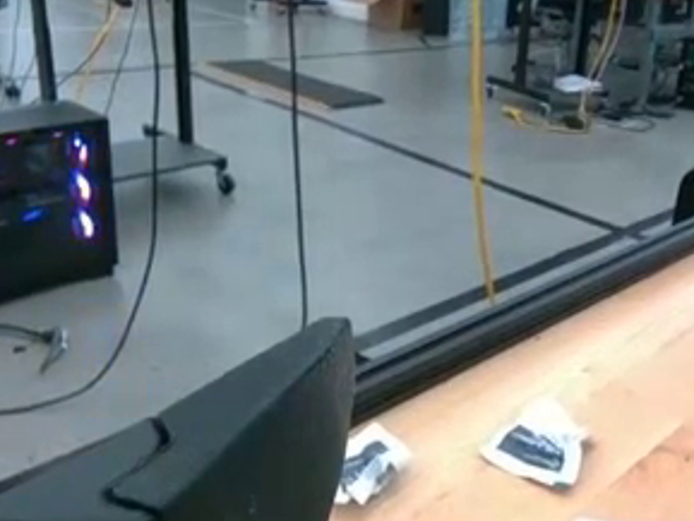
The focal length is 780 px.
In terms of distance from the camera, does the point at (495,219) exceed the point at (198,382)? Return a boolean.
True
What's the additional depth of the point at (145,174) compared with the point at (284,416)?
2.24 m
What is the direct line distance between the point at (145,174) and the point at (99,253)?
0.33 m
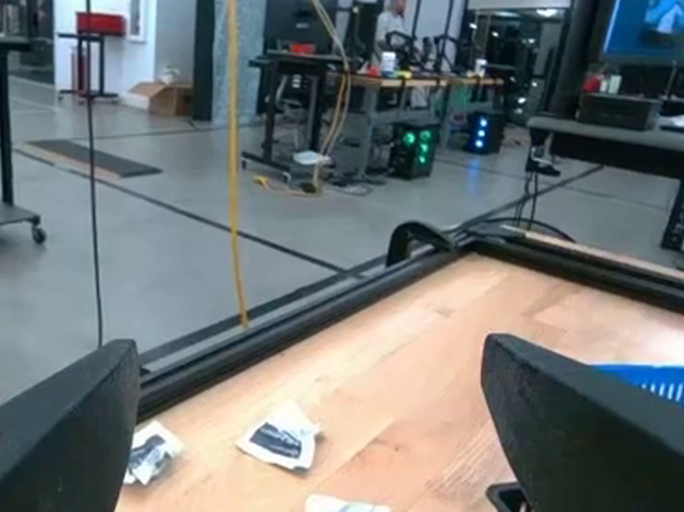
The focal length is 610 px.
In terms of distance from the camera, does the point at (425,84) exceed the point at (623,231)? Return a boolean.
True
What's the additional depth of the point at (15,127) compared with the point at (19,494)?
3.78 m
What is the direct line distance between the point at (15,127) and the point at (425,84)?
2.75 m
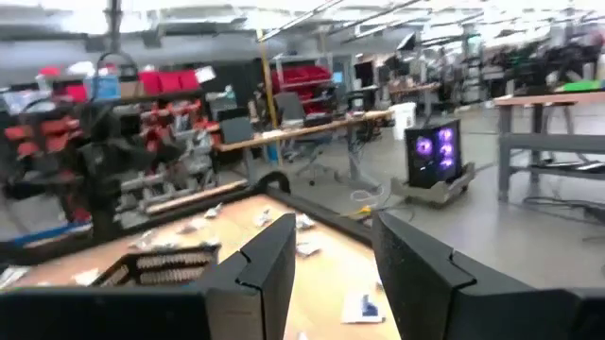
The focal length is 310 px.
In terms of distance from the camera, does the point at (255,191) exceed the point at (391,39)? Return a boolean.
False
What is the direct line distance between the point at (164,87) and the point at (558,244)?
2.73 m
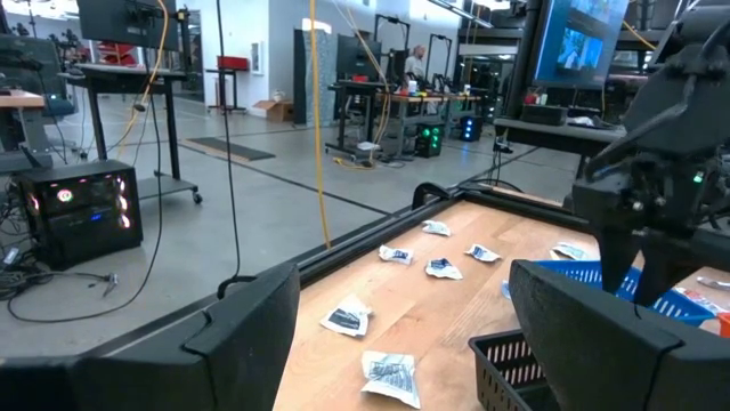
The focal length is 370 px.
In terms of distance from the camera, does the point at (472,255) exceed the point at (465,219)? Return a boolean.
False
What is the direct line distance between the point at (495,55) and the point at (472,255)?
4.39 m
